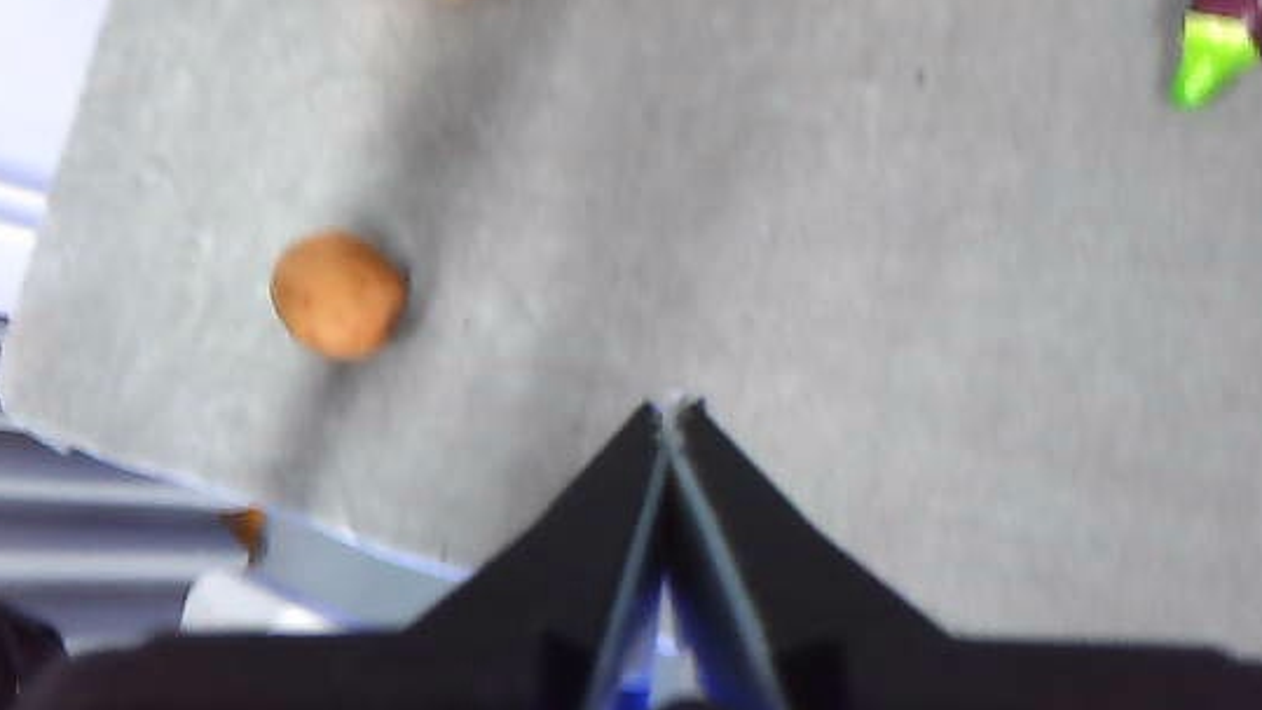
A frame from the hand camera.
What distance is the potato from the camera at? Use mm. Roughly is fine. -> Approximately 561 mm.
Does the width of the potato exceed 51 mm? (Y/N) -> Y.
